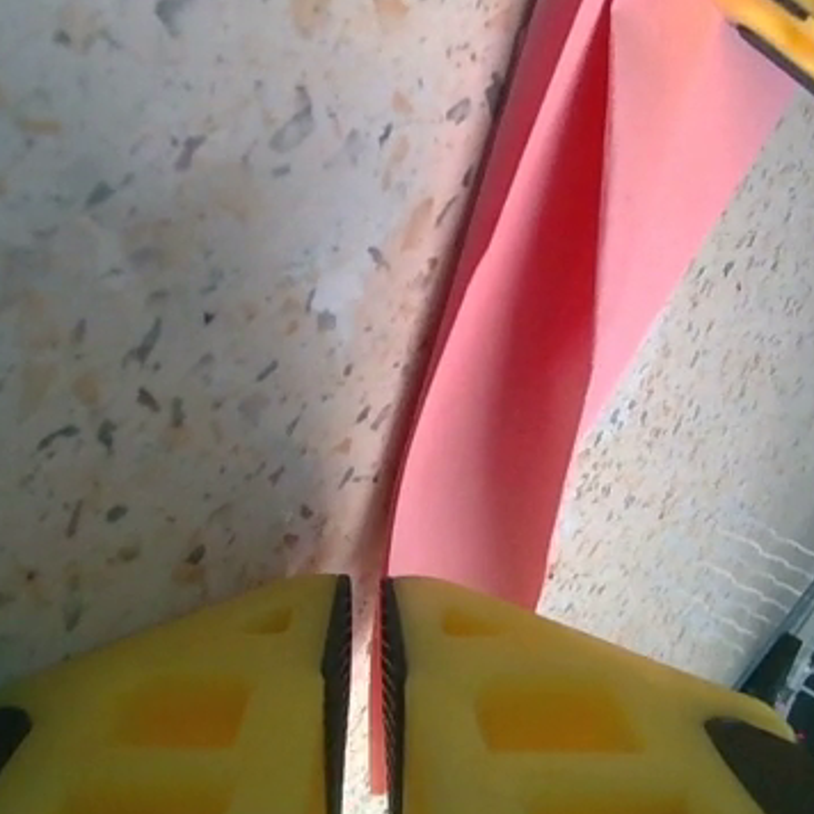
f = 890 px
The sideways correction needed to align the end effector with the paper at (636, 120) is 33 mm to the right.
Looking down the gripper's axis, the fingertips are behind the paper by 40 mm.
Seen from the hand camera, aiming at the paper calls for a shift up.
